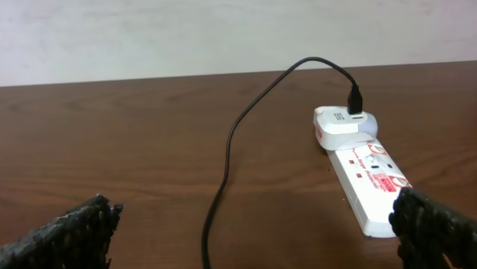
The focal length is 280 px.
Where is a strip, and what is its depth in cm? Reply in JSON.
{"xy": [369, 174], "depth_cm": 29.9}
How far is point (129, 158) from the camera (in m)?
0.38
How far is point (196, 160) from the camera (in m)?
0.37
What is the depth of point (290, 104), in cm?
49.1
